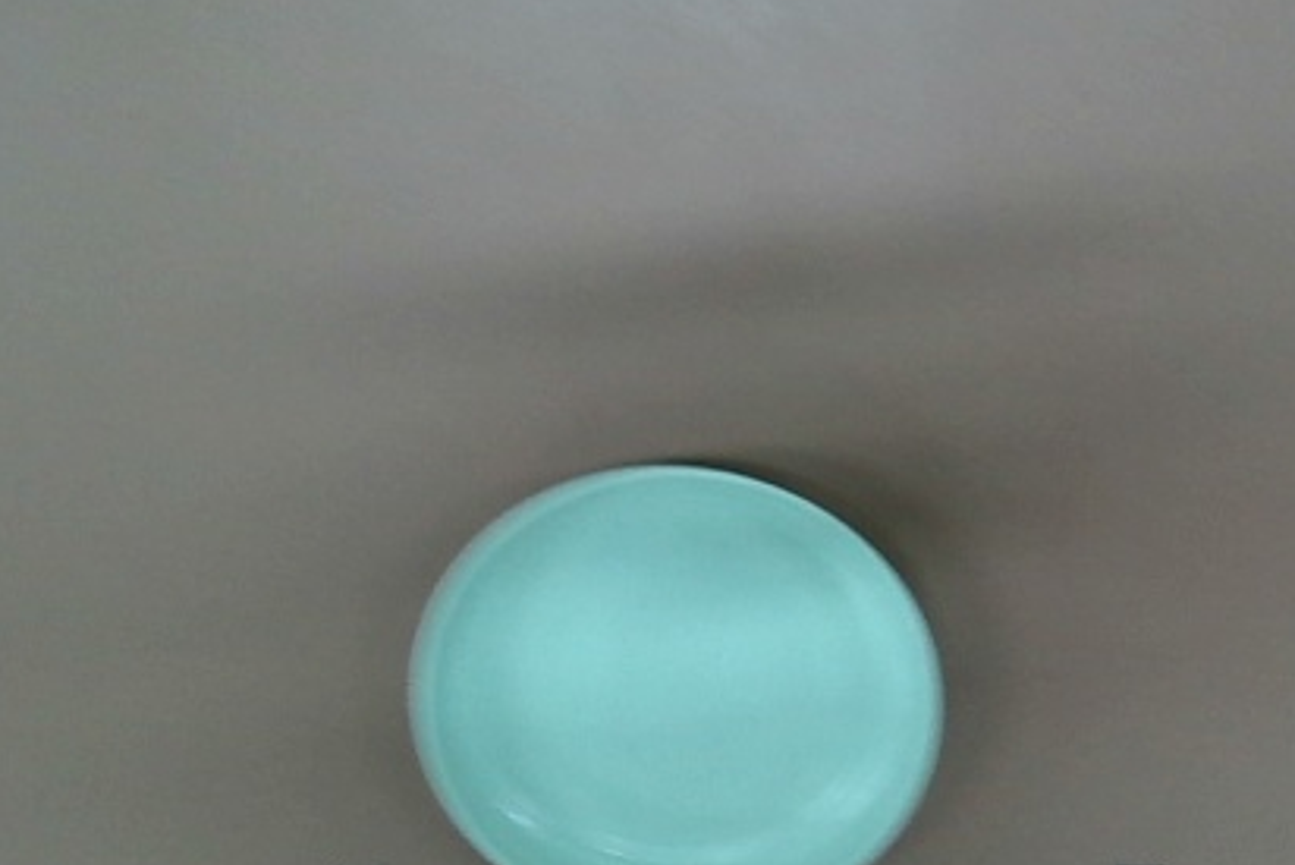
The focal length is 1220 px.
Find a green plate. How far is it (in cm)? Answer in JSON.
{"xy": [680, 680], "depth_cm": 48.9}
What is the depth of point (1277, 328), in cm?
46.0
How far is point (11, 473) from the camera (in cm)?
46.0
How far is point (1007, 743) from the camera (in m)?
0.506
